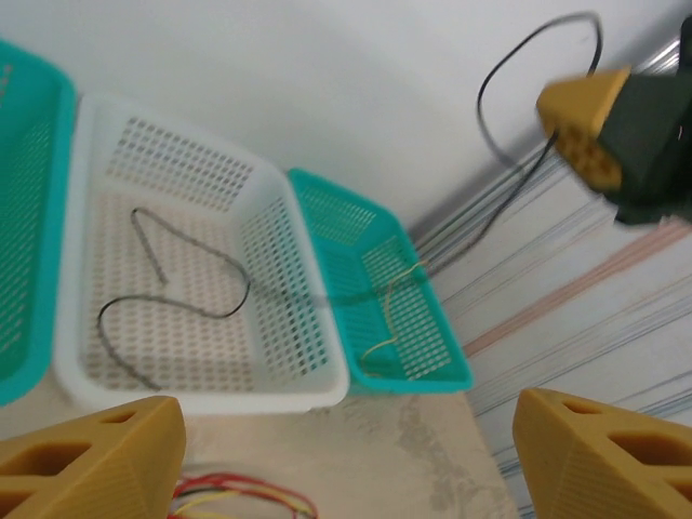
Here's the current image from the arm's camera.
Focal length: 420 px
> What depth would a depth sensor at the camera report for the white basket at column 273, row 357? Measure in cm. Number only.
48.7
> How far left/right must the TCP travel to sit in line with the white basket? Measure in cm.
left by 8.3
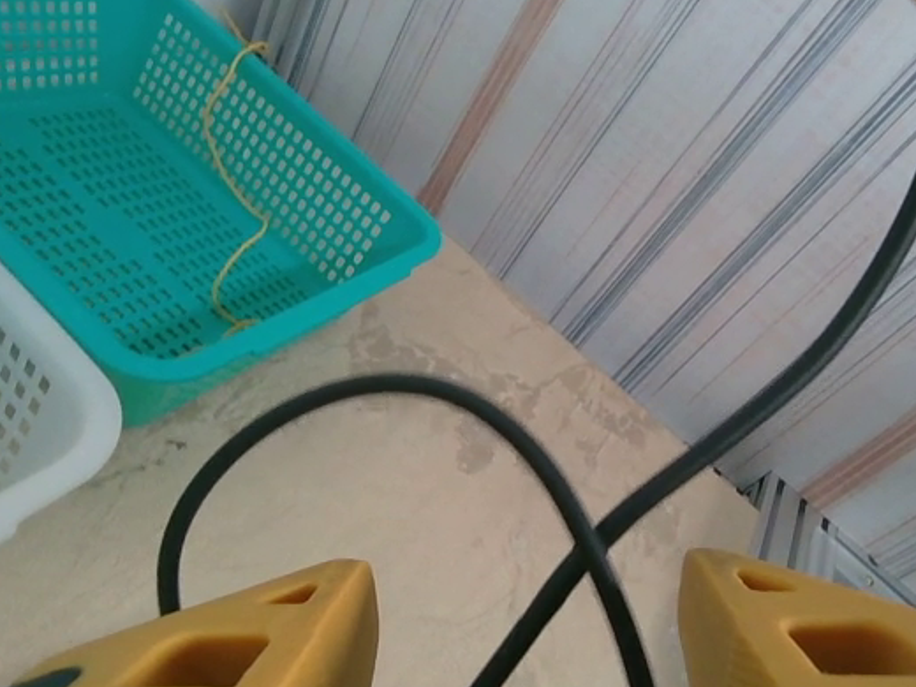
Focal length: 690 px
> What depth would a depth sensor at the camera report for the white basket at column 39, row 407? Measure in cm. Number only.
30.1
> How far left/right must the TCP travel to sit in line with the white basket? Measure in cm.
left by 21.4
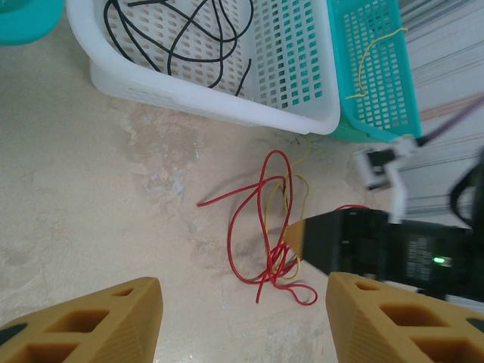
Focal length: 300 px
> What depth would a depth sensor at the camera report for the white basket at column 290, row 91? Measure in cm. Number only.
35.0
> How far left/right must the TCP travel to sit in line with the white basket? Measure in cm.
right by 5.8
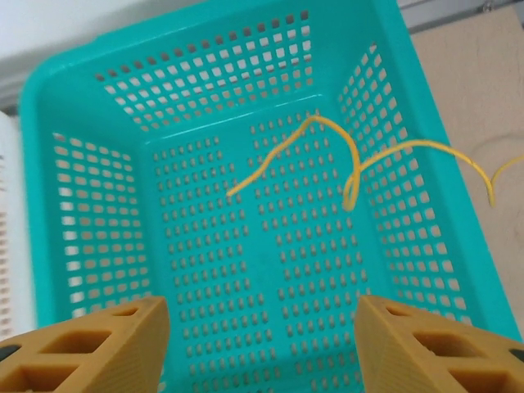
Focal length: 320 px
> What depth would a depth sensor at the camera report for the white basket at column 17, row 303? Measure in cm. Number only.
19.8
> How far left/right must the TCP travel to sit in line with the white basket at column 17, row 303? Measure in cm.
left by 15.2
